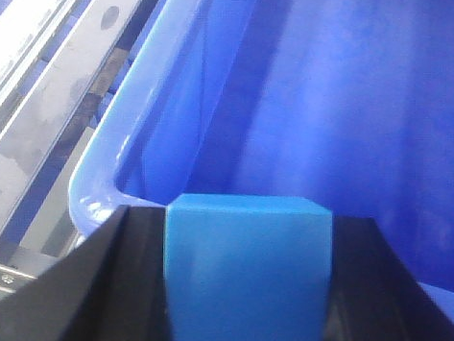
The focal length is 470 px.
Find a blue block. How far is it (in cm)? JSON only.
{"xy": [248, 262], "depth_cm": 9.4}
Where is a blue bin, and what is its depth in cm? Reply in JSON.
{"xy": [360, 73], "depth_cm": 46.9}
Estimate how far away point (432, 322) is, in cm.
7.9
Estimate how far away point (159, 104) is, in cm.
22.3
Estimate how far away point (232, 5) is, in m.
0.354
